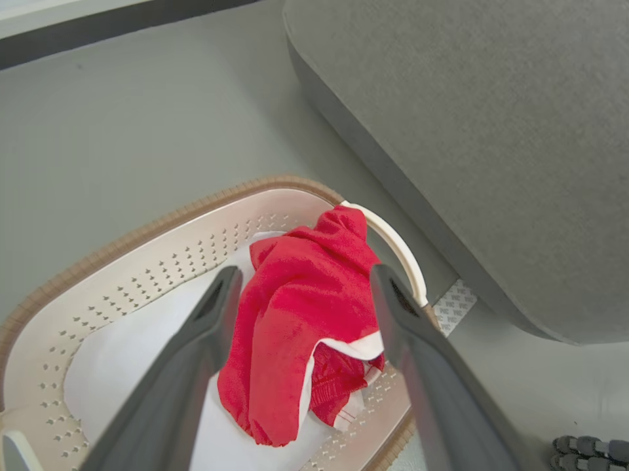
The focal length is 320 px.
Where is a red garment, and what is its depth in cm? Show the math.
Location: (306, 296)
Edge pixels: (283, 445), (341, 207)
Span in the image = sqrt((341 - 283)**2 + (445 - 207)**2) = 245 px
True span ~ 18.3 cm
Distance = focal length * true span / span in the image = 320 * 18.3 / 245 = 23.9 cm
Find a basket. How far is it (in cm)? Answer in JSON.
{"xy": [113, 282], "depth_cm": 25.7}
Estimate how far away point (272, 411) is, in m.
0.225
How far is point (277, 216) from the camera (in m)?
0.322
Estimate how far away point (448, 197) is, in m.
0.340
